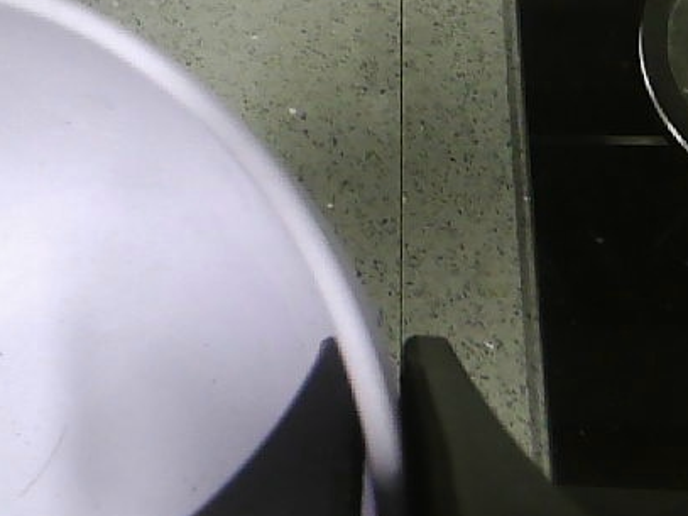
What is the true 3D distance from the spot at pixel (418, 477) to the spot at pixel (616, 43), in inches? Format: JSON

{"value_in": 14.8}

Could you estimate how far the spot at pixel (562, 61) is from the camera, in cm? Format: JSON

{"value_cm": 41.5}

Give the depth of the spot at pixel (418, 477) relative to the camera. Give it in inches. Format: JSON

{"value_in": 3.7}

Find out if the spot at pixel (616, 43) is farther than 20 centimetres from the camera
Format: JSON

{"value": true}

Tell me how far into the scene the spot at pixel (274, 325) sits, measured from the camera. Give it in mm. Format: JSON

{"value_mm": 139}

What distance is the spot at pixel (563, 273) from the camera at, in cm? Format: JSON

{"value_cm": 37.0}

